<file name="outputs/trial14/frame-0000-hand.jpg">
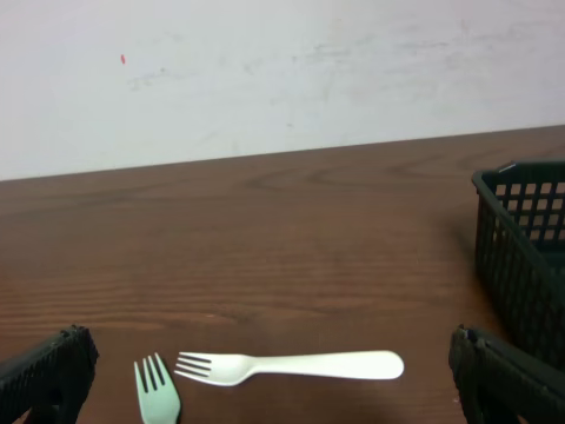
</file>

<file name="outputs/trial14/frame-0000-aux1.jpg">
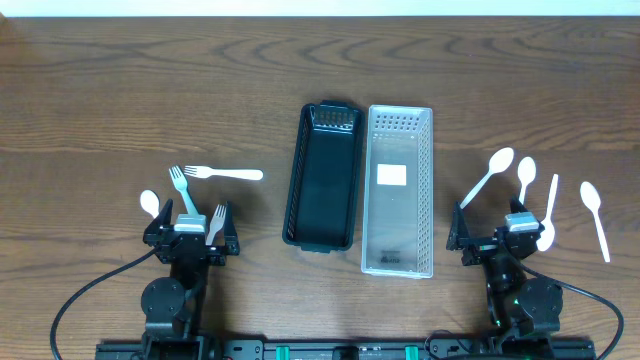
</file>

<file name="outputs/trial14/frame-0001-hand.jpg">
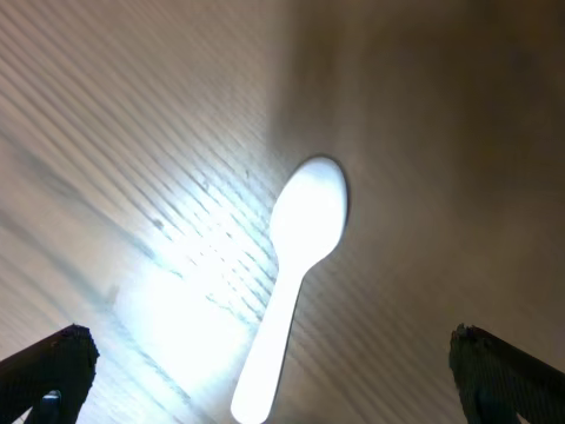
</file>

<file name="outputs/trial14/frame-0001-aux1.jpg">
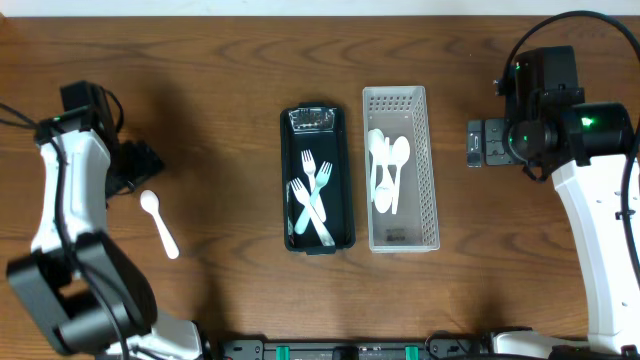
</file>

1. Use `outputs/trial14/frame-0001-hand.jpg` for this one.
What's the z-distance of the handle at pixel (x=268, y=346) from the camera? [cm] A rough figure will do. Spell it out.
Twenty-one centimetres.
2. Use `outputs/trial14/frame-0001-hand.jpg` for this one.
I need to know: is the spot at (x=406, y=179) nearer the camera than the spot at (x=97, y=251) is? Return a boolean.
True
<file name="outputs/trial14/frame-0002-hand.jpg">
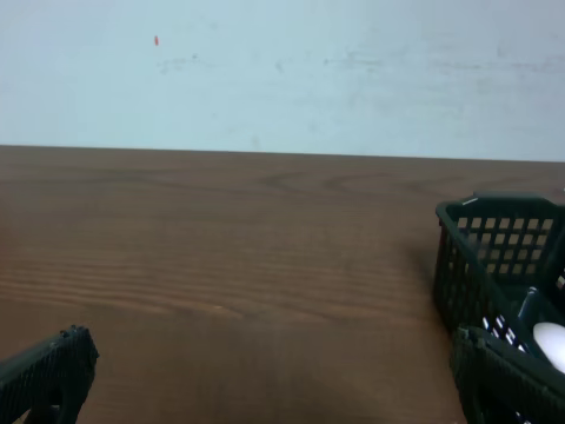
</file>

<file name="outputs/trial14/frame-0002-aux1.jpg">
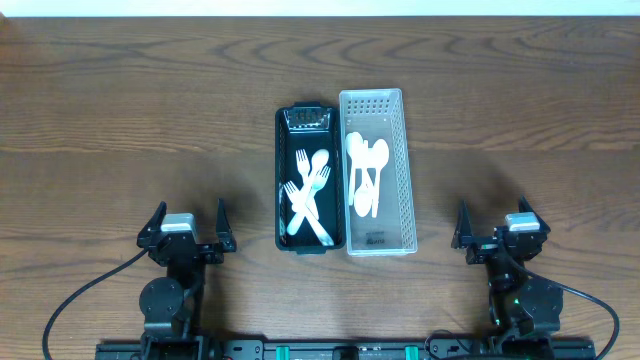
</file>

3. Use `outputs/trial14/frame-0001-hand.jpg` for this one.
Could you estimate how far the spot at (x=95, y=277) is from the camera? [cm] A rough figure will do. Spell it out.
Twenty-one centimetres.
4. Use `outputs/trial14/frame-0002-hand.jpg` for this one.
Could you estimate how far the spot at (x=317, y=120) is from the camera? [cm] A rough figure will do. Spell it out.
Fifty-seven centimetres.
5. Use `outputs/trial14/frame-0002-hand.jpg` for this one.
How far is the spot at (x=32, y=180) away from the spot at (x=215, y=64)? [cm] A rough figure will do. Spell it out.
Thirty centimetres.
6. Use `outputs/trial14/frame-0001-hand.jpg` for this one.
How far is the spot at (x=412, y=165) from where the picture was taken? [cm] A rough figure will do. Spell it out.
Seventeen centimetres.
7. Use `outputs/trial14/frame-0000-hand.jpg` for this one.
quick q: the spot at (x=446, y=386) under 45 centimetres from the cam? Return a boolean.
True
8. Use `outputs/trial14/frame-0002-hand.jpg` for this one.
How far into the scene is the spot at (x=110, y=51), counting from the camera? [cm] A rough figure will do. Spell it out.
Fifty-two centimetres.
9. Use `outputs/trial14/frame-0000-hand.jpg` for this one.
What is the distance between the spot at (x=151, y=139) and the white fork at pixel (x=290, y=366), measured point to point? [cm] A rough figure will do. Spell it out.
Forty-three centimetres.
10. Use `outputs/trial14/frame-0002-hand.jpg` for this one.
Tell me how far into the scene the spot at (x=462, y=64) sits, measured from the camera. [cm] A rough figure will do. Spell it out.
Fifty-two centimetres.
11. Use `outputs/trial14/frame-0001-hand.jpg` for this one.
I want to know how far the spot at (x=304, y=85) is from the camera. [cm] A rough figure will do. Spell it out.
Seventeen centimetres.
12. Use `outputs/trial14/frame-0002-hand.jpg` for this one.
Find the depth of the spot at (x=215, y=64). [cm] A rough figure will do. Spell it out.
Fifty-three centimetres.
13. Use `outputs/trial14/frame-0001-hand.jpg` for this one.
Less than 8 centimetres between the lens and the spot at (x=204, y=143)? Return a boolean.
False
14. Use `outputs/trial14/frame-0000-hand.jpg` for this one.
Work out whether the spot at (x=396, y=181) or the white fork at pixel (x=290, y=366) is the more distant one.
The spot at (x=396, y=181).
